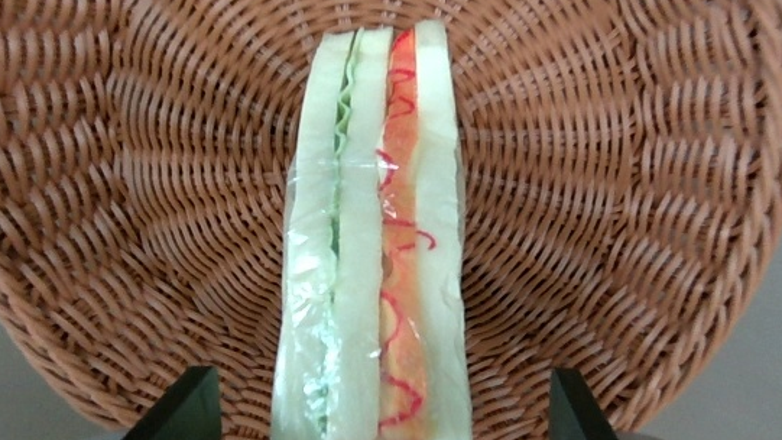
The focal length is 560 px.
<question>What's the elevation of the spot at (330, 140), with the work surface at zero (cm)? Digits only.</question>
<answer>7.0</answer>
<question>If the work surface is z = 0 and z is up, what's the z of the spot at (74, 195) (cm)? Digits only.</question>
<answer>2.5</answer>
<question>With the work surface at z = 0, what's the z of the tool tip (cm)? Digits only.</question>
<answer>9.2</answer>
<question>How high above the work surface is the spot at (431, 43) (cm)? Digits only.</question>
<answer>3.7</answer>
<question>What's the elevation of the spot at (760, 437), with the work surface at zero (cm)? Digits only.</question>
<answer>0.0</answer>
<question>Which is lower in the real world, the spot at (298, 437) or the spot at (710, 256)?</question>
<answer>spot at (710, 256)</answer>
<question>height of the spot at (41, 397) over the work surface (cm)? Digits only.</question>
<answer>0.0</answer>
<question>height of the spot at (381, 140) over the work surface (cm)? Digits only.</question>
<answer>7.0</answer>
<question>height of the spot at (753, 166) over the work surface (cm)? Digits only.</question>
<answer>4.9</answer>
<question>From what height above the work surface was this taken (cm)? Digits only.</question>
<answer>23.6</answer>
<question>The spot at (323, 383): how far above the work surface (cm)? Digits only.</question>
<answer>11.6</answer>
